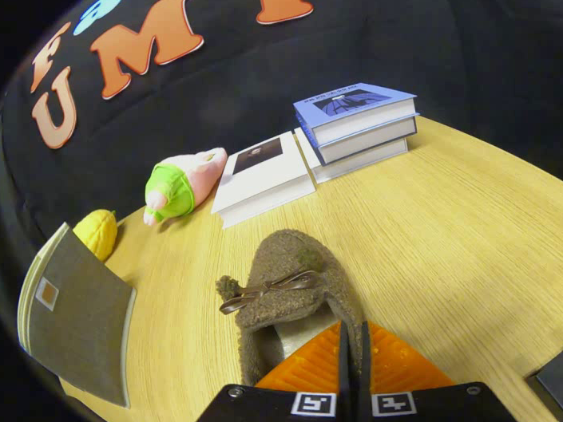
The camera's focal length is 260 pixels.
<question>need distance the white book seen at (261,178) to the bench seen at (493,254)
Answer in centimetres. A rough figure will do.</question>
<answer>36 cm</answer>
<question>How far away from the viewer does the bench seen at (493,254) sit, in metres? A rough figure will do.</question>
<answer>0.17 m</answer>
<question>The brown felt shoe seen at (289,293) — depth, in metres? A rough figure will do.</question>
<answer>0.16 m</answer>
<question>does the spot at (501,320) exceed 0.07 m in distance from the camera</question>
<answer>yep</answer>
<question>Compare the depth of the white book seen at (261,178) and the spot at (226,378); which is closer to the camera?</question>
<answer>the spot at (226,378)</answer>
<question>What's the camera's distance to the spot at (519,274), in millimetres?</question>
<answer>142 mm</answer>
